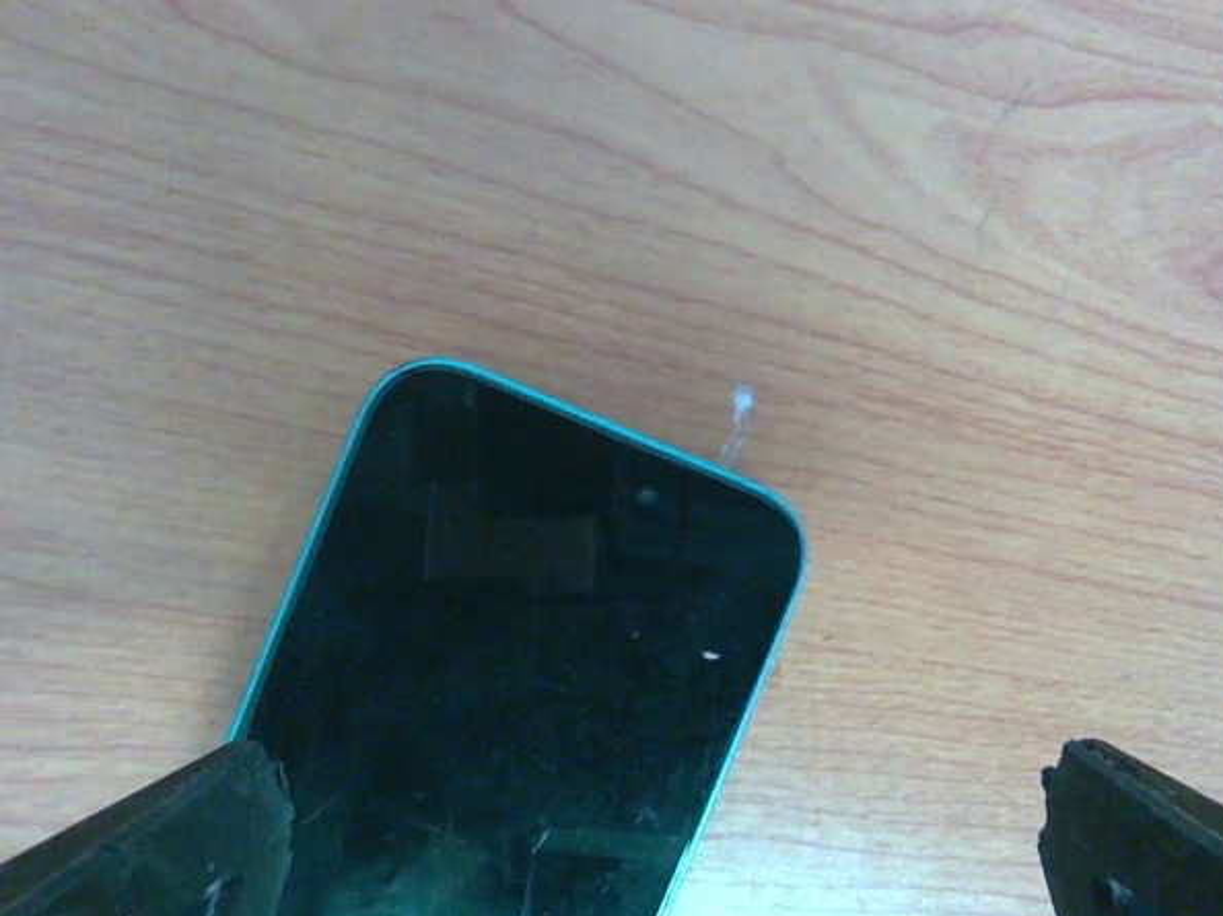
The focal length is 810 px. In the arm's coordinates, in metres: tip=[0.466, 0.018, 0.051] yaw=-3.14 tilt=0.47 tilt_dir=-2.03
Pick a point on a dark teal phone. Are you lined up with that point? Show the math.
Dark teal phone: pixel (509, 678)
Spot straight below the gripper: (621, 721)
Offset right in the picture ≈ -0.017 m
Offset up in the picture ≈ 0.008 m
Picture right, in the arm's axes = (cos(yaw), sin(yaw)) = (cos(-3.14), sin(-3.14)) = (-1.000, -0.002)
Picture up, in the arm's axes = (-sin(yaw), cos(yaw)) = (0.002, -1.000)
Move = offset right · picture right + offset up · picture up = -0.017 · (-1.000, -0.002) + 0.008 · (0.002, -1.000) = (0.017, -0.008) m
Goal = tip + move = (0.466, 0.018) + (0.017, -0.008) = (0.483, 0.010) m
Distance to move = √(0.017² + (-0.008)²) = 0.019 m
Lined up (within 0.02 m)? 0.019 < 0.02, so yes
